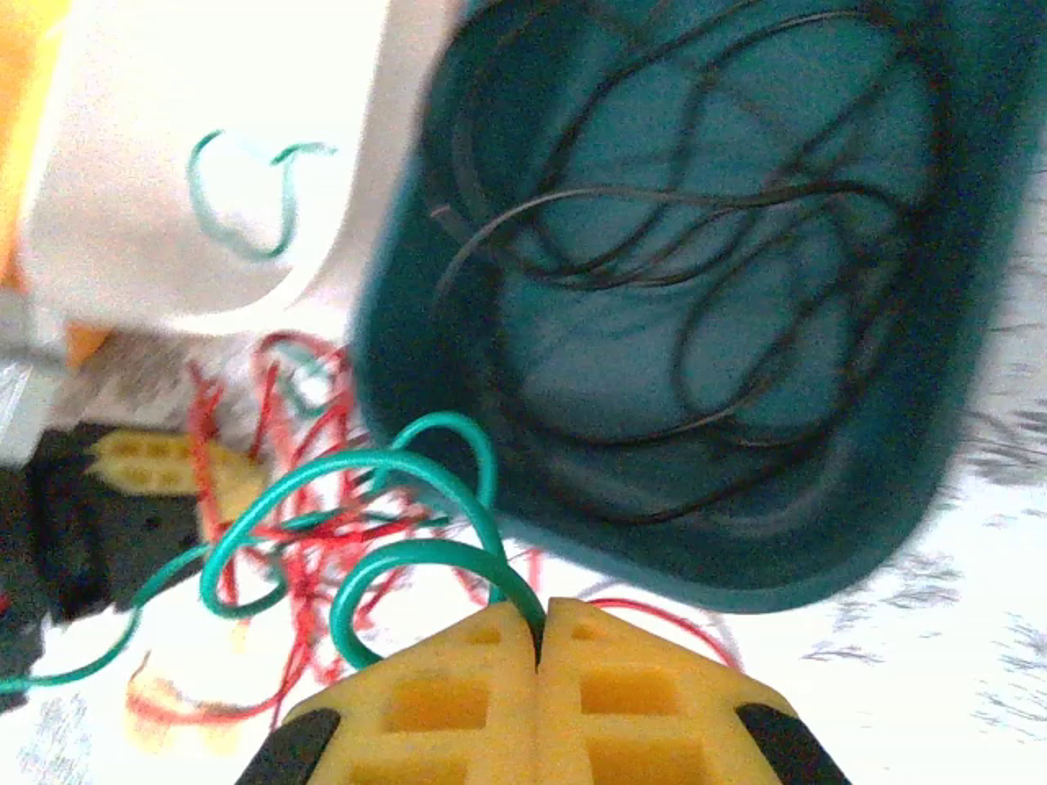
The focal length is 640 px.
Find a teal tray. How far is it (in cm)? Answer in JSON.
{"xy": [835, 538], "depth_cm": 15.7}
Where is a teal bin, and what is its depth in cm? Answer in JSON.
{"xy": [877, 244], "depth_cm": 20.4}
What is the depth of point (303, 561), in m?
0.26
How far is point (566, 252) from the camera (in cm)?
24.4
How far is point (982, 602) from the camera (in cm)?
18.2
